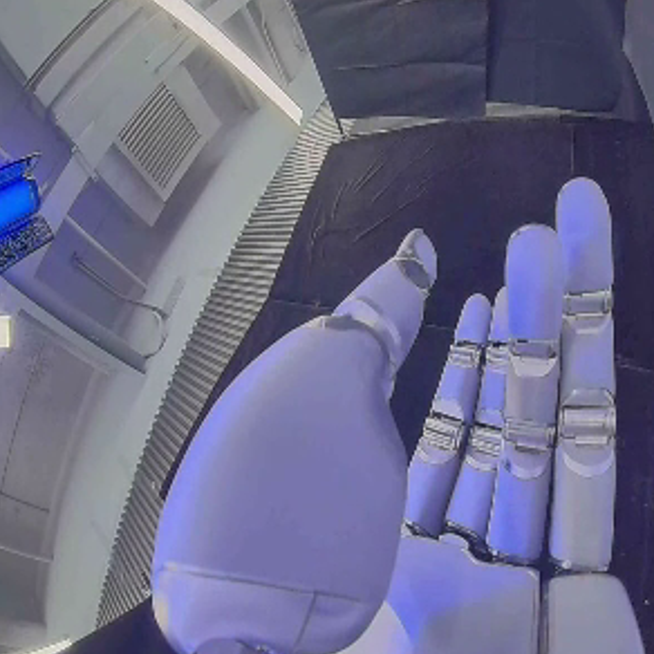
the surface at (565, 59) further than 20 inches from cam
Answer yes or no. yes
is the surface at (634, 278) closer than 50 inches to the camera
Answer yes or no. yes
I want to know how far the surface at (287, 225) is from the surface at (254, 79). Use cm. 88.5 centimeters
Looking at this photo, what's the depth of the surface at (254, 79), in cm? The surface at (254, 79) sits about 162.0 centimeters away.
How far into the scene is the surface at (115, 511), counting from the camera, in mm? That's 1157 millimeters.
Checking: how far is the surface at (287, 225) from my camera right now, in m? That's 1.386 meters.
